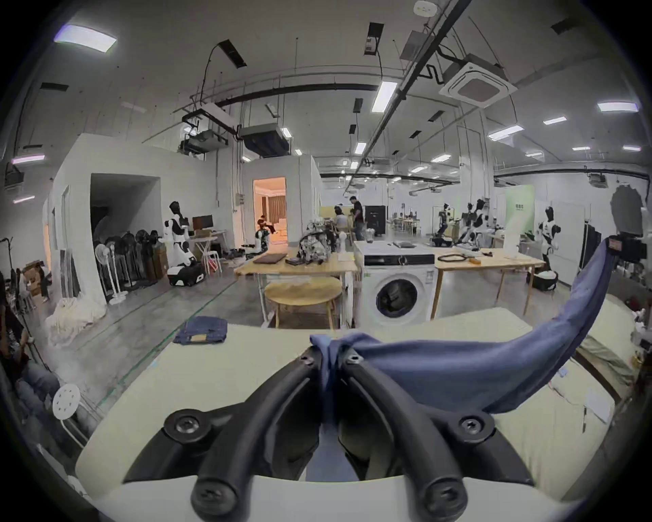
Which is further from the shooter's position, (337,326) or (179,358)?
(337,326)

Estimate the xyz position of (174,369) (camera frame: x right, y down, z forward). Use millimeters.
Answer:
(-620, 439, 546)

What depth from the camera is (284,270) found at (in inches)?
55.95

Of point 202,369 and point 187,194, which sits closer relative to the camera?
point 202,369

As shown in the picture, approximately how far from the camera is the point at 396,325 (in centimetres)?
147.0

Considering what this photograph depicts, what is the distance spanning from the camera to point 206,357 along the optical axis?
0.659 metres

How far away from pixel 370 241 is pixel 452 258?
80.7 centimetres

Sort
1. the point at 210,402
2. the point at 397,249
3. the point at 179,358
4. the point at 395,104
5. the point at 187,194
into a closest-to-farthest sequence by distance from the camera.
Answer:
1. the point at 210,402
2. the point at 179,358
3. the point at 397,249
4. the point at 395,104
5. the point at 187,194

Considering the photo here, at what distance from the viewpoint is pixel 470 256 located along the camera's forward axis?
1.510m

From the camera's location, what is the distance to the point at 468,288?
105.27 inches

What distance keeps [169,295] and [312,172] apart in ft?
17.311

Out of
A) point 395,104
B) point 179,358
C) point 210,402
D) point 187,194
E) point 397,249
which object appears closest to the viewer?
point 210,402

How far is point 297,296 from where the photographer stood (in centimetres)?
166.2

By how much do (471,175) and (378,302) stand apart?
621.3 cm

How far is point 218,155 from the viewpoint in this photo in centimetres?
478.1

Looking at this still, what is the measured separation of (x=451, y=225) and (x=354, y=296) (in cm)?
599.4

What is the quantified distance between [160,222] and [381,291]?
4764 millimetres

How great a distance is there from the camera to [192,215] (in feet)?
14.253

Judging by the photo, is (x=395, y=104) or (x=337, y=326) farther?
(x=395, y=104)

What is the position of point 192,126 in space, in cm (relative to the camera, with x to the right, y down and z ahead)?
(-332.4, -333.5, 323.9)

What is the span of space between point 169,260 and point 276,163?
4287 mm

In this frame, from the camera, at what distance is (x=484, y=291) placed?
2.462 meters

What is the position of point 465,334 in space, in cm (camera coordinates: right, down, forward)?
(70.6, 36.9, 77.1)
